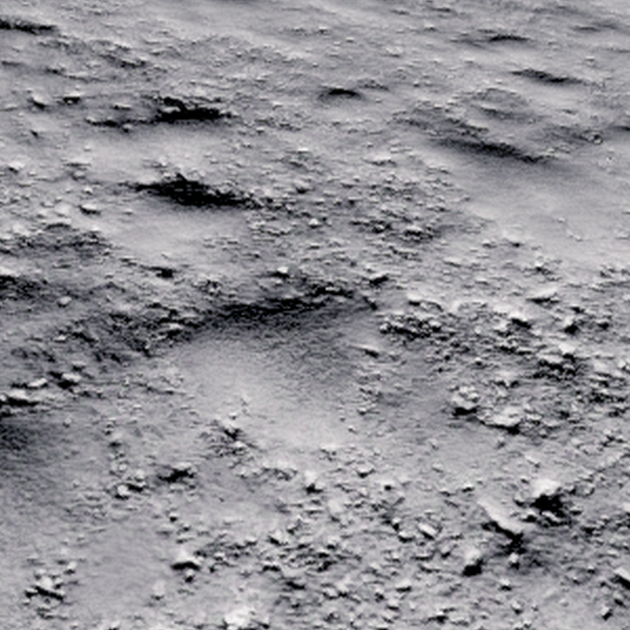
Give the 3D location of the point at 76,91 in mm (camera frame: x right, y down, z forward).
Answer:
(-1793, -1699, 4904)

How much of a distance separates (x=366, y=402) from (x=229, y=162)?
213 centimetres

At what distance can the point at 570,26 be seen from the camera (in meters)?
7.74

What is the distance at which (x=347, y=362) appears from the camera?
3.23 metres

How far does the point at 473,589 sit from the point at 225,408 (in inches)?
46.9

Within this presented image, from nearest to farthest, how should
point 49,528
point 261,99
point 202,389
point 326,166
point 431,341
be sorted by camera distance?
point 49,528
point 202,389
point 431,341
point 326,166
point 261,99

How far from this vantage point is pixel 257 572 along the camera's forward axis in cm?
245

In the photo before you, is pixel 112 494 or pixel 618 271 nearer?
pixel 112 494

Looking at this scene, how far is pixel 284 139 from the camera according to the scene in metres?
4.77

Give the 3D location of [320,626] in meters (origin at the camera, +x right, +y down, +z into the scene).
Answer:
(0.02, 1.00, 2.35)

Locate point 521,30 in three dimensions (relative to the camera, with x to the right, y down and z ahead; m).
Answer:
(2.40, -3.31, 7.40)

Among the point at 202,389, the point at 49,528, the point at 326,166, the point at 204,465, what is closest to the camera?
the point at 49,528

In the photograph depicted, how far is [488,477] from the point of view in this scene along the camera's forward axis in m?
2.84

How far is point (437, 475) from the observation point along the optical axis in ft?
9.27

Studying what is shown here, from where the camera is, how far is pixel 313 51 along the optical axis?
6093 mm

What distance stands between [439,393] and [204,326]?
116 cm

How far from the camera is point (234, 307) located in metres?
3.43

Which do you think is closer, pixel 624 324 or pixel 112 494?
pixel 112 494

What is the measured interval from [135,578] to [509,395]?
5.82 ft

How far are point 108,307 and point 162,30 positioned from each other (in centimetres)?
377

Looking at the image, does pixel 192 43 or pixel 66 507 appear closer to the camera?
pixel 66 507

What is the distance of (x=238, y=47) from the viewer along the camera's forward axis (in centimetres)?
593

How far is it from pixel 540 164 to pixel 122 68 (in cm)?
341
